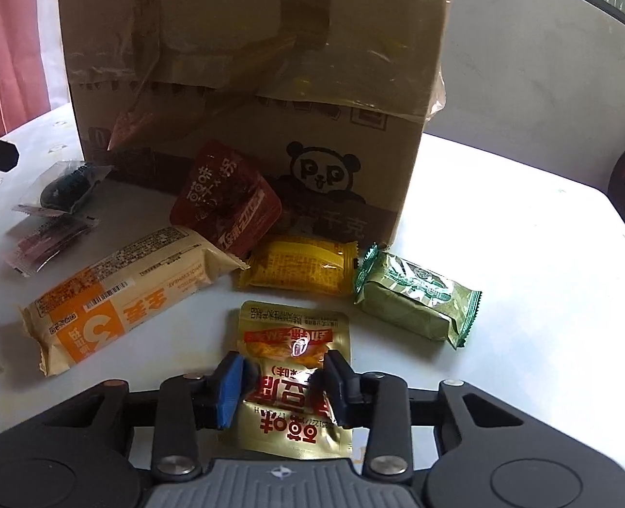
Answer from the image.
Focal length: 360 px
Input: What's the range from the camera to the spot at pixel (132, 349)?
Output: ~16.2 cm.
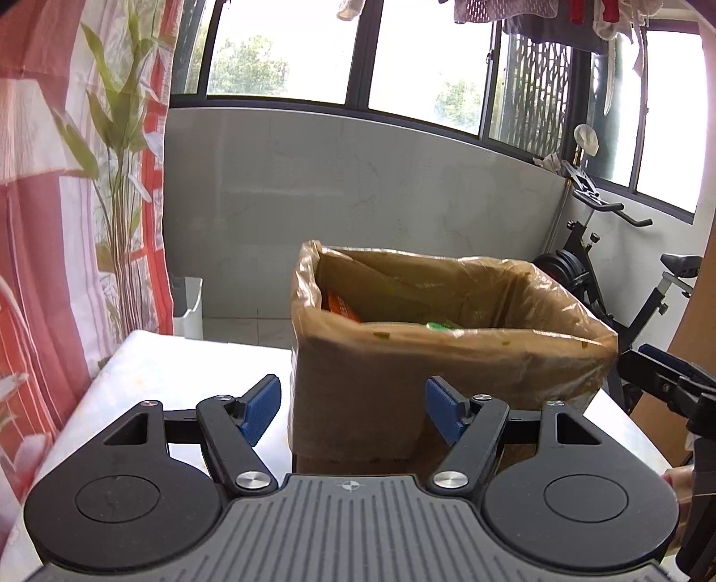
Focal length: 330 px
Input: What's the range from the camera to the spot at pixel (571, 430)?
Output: ~7.5 cm.
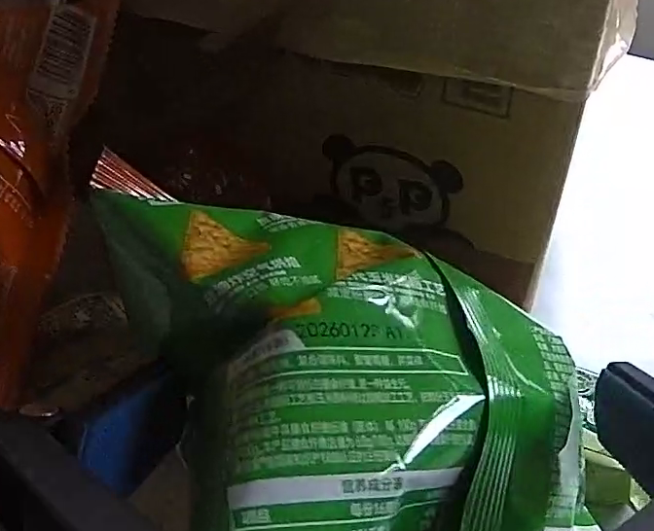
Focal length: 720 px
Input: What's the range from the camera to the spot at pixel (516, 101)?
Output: ~19.2 cm.
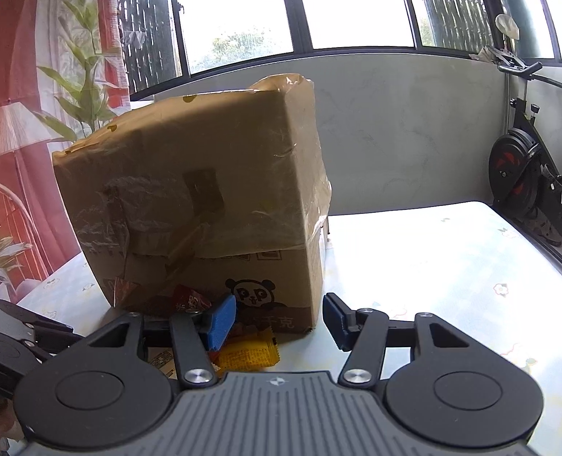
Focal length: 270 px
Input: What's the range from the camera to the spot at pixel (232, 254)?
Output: ~21.1 cm.
